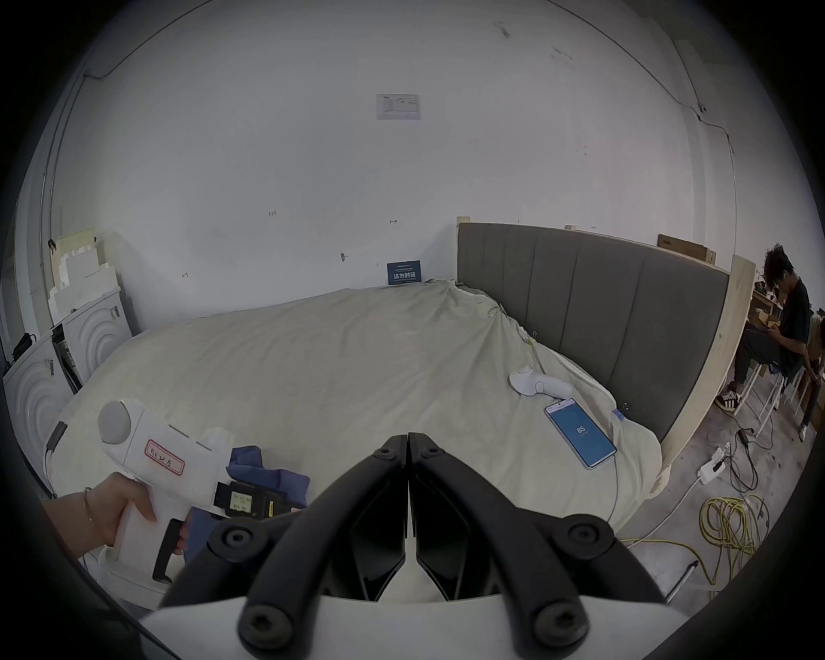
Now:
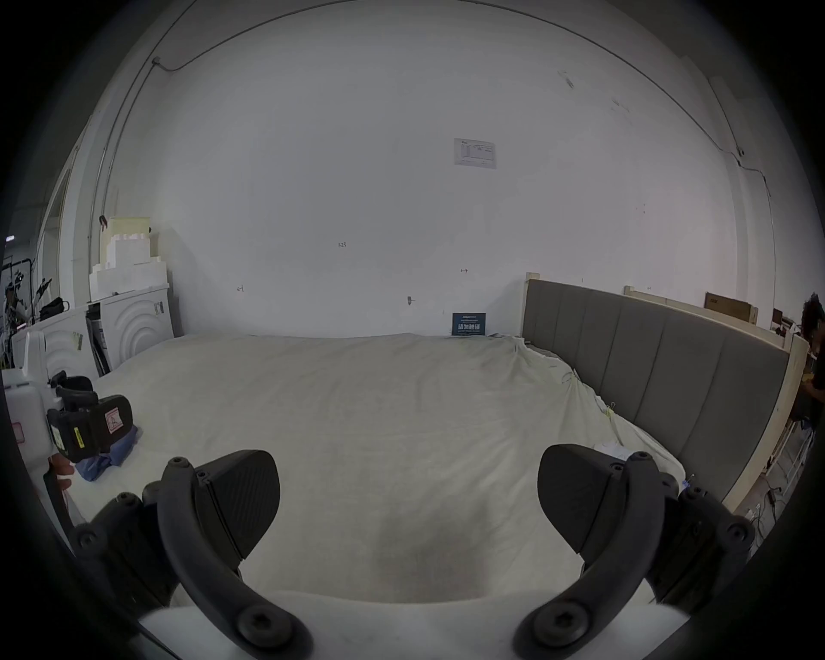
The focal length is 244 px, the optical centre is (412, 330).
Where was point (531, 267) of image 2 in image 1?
[462, 212]
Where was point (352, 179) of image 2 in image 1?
[276, 148]
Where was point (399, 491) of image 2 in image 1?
[317, 426]
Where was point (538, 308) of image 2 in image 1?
[467, 250]
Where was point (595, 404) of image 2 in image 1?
[517, 335]
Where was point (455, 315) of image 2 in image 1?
[390, 265]
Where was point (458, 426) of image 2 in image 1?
[375, 365]
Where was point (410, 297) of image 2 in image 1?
[343, 253]
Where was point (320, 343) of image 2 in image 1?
[262, 311]
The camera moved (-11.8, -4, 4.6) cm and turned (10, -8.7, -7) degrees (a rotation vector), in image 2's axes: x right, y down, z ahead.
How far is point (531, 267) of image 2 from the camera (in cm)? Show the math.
Match in image 1: (462, 212)
Lens distortion: too large to triangulate
Depth ~ 117.6 cm
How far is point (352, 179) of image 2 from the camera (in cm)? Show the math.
Match in image 1: (276, 148)
Lens distortion: too large to triangulate
Depth ~ 104.8 cm
